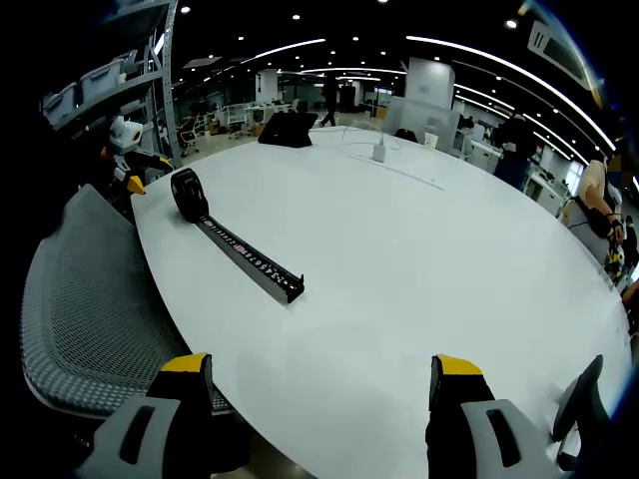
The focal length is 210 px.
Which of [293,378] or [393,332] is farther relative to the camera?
[393,332]

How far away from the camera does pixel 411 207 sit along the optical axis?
1.224 ft

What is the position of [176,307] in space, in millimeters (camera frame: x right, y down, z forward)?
(-164, 62, 191)

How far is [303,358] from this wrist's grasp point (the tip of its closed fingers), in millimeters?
56

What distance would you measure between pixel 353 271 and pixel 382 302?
0.052 m

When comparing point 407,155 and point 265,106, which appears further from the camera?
point 265,106

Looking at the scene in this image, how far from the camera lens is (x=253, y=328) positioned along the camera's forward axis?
0.608 feet

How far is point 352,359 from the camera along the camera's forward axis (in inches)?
6.63

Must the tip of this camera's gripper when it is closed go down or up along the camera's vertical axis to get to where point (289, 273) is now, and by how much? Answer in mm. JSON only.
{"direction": "up", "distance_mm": 39}

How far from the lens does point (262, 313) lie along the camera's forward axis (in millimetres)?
198

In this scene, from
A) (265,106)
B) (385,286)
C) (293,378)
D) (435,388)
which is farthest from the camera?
(265,106)

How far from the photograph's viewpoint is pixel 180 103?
305.6cm

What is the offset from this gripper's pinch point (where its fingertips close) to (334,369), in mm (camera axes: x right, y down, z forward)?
(7, 39, 36)

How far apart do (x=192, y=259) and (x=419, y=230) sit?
13.64 inches

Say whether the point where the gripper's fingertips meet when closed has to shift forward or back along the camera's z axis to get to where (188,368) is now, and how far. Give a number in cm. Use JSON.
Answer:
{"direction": "back", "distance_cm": 4.1}

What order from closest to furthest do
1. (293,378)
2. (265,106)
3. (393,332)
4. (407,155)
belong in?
(293,378) < (393,332) < (407,155) < (265,106)

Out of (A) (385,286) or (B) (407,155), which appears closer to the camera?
(A) (385,286)

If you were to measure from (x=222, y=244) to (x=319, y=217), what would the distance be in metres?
0.151

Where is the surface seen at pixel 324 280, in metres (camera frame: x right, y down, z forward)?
(0.004, 0.032, 0.234)

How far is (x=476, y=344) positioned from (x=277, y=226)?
1.005ft

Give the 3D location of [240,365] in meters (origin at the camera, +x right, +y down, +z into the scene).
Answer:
(-0.071, 0.099, 0.156)

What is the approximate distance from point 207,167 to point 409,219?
1.770 feet

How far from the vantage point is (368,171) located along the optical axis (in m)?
0.498

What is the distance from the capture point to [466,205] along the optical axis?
41.7cm

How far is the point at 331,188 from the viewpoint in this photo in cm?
40.4

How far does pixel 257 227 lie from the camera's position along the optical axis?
0.987 feet

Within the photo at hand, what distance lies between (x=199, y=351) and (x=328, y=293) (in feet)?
0.481
